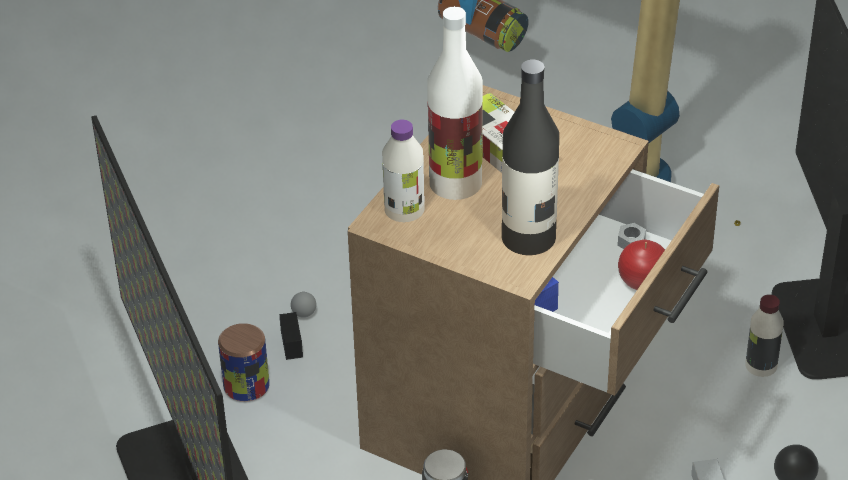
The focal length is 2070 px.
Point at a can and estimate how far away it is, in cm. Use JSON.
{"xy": [244, 362], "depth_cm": 322.8}
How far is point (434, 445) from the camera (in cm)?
311.3
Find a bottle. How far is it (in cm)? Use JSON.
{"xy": [455, 115], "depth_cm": 284.3}
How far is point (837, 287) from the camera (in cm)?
328.7
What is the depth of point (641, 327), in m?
2.87
